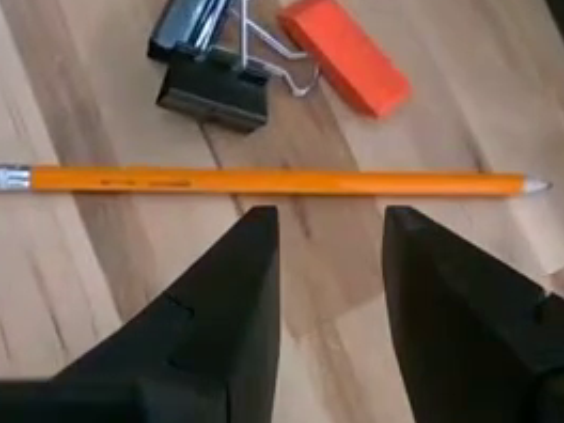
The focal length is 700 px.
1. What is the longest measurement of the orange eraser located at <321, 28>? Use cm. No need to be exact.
My estimate is 5 centimeters.
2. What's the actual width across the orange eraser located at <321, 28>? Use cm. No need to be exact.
Somewhere near 2 centimeters.
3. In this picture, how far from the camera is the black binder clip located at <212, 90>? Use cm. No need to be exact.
The depth is 22 centimeters.
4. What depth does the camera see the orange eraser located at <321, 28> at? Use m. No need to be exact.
I'd estimate 0.24 meters.
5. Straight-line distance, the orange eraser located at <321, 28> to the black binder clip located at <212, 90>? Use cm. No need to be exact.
The distance is about 5 centimeters.
